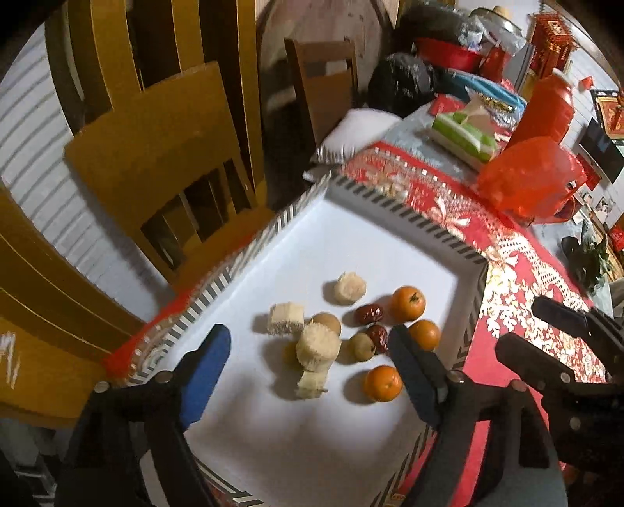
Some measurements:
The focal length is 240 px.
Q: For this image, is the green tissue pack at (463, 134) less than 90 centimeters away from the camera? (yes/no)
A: yes
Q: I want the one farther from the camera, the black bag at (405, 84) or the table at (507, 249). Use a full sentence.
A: Of the black bag at (405, 84) and the table at (507, 249), the one with the larger depth is the black bag.
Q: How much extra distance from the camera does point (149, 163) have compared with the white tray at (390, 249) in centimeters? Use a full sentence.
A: Subtracting the depth of the white tray at (390, 249) from that of point (149, 163) gives 12 centimeters.
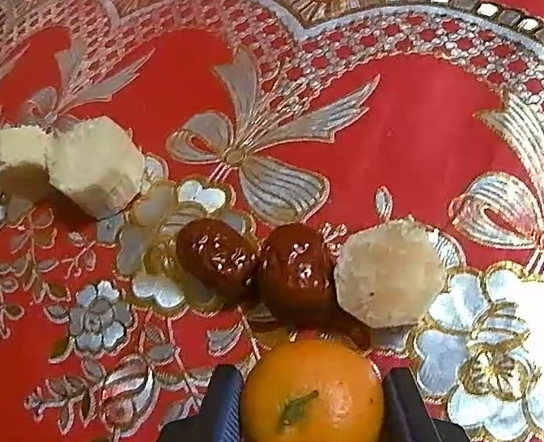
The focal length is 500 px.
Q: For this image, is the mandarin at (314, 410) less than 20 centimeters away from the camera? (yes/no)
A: yes
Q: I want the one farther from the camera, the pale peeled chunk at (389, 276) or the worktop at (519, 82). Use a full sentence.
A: Of the pale peeled chunk at (389, 276) and the worktop at (519, 82), the one with the larger depth is the worktop.
